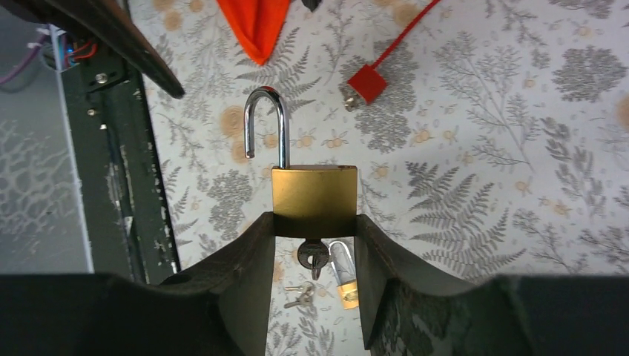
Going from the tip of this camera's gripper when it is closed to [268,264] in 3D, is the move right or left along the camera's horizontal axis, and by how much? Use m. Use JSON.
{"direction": "left", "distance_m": 0.017}

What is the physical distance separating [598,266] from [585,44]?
22.1 cm

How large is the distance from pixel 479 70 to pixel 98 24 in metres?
0.35

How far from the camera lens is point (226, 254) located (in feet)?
0.31

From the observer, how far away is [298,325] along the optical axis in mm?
360

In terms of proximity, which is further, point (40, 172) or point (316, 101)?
point (40, 172)

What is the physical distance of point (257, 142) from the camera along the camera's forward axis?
391mm

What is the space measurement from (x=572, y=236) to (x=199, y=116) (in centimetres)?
43.7

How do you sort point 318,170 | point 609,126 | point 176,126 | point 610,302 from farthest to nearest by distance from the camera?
point 176,126
point 609,126
point 318,170
point 610,302

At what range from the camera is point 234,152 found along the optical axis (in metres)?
0.40

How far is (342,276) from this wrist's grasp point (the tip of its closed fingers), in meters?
0.23

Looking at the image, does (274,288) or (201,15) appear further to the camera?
(201,15)

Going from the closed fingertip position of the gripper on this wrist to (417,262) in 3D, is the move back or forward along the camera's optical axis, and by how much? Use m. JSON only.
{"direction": "back", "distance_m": 0.061}

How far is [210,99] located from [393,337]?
1.311ft

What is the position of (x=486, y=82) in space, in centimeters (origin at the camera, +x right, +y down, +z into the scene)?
(18.1, -10.6, 34.0)

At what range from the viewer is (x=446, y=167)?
34.1 centimetres

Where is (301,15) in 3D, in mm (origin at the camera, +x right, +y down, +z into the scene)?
(-20, -204, 393)

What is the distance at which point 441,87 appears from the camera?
1.147 feet

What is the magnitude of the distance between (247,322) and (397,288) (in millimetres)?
39

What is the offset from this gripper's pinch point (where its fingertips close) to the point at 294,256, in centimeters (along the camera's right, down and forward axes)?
(-2.6, 6.8, 22.0)

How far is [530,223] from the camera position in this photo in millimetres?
319

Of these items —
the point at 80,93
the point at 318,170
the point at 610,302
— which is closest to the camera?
the point at 610,302

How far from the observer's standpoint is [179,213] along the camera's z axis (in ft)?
1.33

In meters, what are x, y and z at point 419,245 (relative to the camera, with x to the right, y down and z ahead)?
(0.108, 0.067, 0.340)

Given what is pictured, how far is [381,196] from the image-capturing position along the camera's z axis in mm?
353

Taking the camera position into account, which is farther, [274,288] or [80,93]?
[80,93]

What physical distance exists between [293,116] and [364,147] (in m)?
0.09
